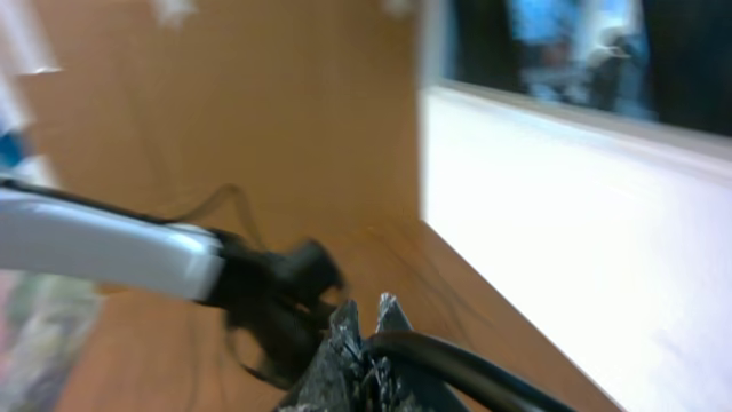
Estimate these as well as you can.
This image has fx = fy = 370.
Prompt: I need to know which is nearer the camera, the spot at (435,228) or the spot at (102,394). Format: JSON
Response: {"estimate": "spot at (102,394)"}

Prompt: I'm wondering how far the spot at (571,93) is from the spot at (121,310). Answer in mm. Format: JSON
Response: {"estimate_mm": 984}

Prompt: does the spot at (117,270) exceed 150 mm in distance from the camera
Format: JSON
Response: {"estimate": true}

Prompt: Is the spot at (571,93) less than 1100 mm from the camera? Format: JSON
Response: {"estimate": true}

Prompt: distance from camera to the spot at (638,375) (mm)? Format: JSON
Response: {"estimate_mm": 498}

Prompt: Need the closer of the spot at (121,310) and the spot at (562,220) to the camera. Format: JSON
Response: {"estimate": "spot at (562,220)"}

